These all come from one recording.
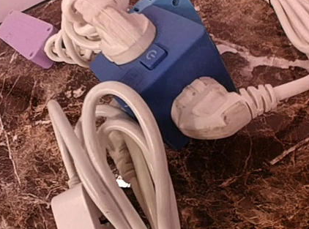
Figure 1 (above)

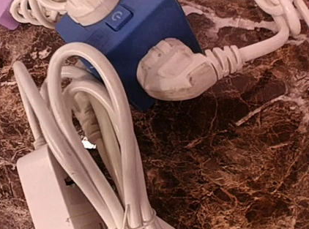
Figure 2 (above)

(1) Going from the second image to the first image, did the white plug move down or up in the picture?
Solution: down
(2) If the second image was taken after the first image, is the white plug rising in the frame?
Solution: yes
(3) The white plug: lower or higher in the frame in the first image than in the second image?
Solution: lower
